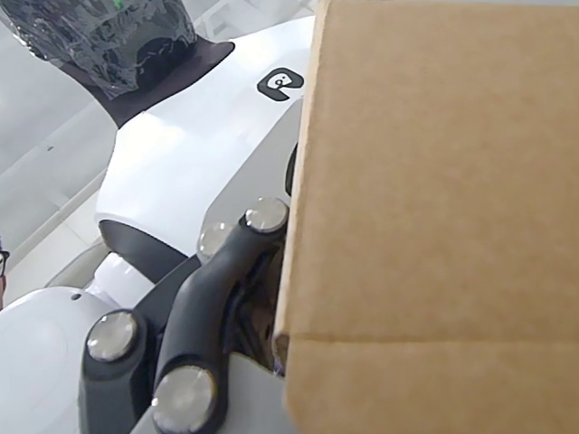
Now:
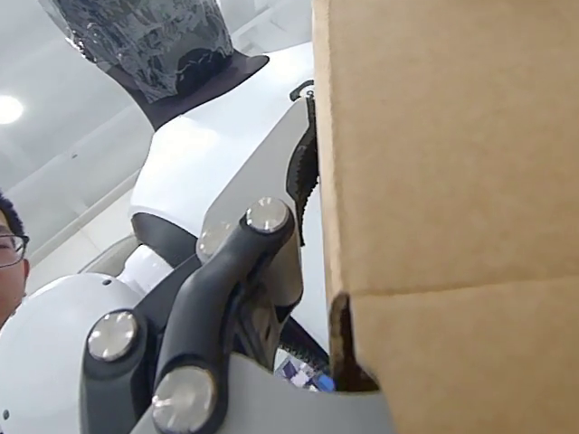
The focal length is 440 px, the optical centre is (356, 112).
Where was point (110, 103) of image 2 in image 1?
[82, 93]
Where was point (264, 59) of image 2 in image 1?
[230, 45]
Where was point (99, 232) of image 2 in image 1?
[82, 224]
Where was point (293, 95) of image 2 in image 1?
[261, 87]
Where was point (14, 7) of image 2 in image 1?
out of view
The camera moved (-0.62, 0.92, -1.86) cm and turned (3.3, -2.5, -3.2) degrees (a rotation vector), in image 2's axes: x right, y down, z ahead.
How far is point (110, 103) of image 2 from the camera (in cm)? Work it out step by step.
Match in image 1: (82, 93)
Lens distortion: small
Without the rotation = (82, 93) rotated by (-3.3, 2.5, 3.2) degrees = (109, 104)
Shift in x = 109 - 110 = -1 px, too small to triangulate
Depth by eye ≈ 479.3 cm
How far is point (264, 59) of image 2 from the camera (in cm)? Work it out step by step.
Match in image 1: (230, 45)
Lens distortion: small
Without the rotation = (230, 45) rotated by (-3.3, 2.5, 3.2) degrees = (255, 65)
Shift in x = 255 - 264 = -9 px, too small to triangulate
Depth by eye ≈ 45.0 cm
